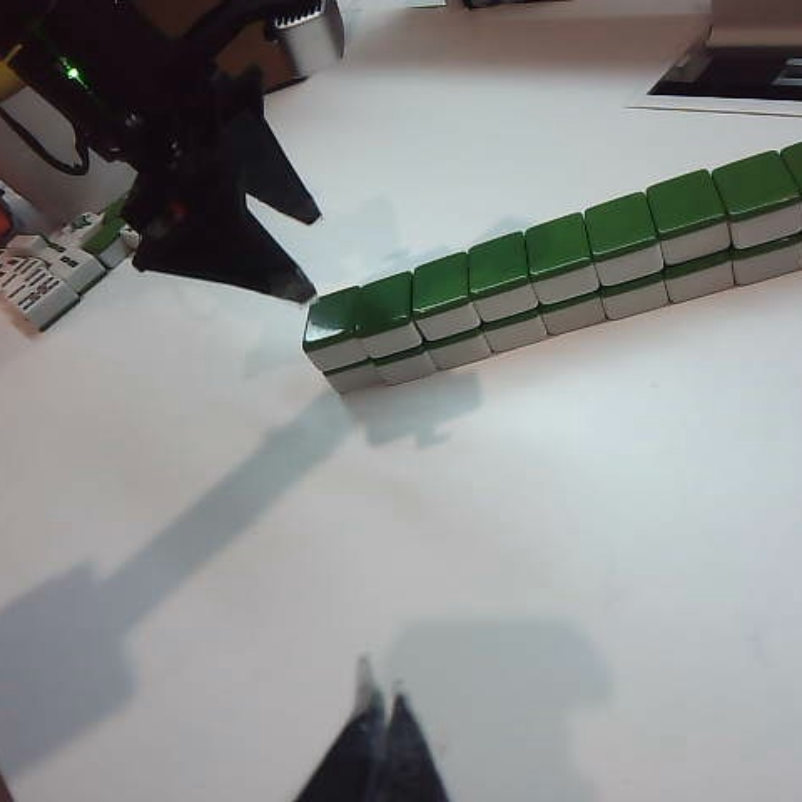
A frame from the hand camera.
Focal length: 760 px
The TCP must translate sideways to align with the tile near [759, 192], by 15 centimeters to the right.
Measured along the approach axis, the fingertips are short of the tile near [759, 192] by 30 centimeters.
